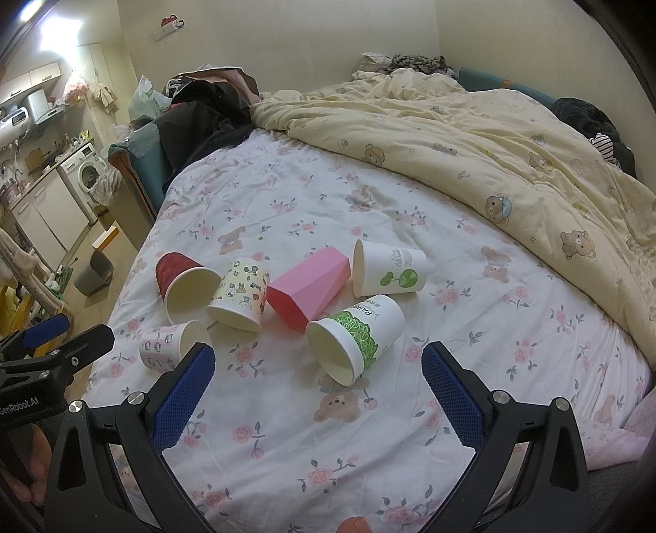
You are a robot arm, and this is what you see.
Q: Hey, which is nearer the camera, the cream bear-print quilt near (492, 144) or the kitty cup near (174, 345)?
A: kitty cup
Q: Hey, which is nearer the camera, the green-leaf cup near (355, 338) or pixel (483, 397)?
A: pixel (483, 397)
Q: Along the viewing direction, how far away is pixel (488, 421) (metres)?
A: 0.055
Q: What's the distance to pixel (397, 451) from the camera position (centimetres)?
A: 17.7
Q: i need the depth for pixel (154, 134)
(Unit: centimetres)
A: 51.8
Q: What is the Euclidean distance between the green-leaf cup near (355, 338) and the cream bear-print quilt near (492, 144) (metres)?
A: 0.583
